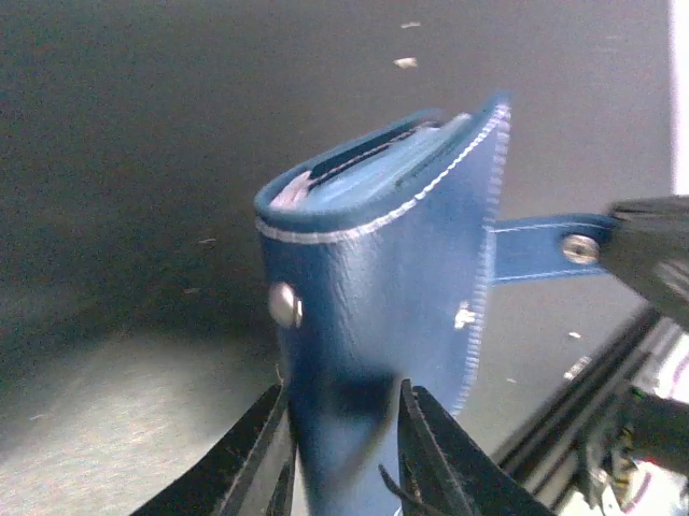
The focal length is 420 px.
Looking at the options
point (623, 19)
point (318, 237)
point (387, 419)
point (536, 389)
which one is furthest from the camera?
point (623, 19)

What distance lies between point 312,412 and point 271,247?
35 mm

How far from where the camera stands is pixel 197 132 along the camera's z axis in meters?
0.128

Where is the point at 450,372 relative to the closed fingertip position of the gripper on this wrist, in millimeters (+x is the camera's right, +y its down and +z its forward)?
(30, -1, 27)

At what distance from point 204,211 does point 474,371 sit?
17.5 cm

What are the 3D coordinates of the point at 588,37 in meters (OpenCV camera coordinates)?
(0.187, -0.173, 0.321)

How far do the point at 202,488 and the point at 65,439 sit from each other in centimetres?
8.1

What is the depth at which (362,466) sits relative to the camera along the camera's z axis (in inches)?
3.72

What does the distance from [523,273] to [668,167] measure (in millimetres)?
500

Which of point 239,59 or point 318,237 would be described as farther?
point 239,59

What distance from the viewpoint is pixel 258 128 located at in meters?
0.142

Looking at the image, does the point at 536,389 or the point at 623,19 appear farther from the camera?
the point at 623,19

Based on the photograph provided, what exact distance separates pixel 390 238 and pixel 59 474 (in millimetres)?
107

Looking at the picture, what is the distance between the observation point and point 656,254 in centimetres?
11.2

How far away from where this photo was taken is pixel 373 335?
0.270 feet

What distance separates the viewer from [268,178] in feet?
0.477

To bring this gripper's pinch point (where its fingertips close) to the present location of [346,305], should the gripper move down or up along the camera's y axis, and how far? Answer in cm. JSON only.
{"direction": "up", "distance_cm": 2.5}

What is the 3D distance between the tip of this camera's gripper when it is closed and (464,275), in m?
0.045

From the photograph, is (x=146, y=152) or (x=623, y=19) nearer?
(x=146, y=152)

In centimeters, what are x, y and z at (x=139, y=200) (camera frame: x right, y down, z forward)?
(-5.8, -1.7, 11.8)

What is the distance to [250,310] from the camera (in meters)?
0.143

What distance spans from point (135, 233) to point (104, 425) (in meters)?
0.054

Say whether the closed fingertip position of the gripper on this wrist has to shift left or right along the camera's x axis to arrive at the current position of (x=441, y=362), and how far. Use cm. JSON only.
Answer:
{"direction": "right", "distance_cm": 2.6}

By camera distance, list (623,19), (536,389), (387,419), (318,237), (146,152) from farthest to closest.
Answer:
(623,19)
(536,389)
(146,152)
(387,419)
(318,237)

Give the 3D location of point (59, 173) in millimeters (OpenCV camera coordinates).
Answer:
(-72, -22, 106)

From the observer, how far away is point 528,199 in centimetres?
26.9

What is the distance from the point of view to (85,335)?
0.111 meters
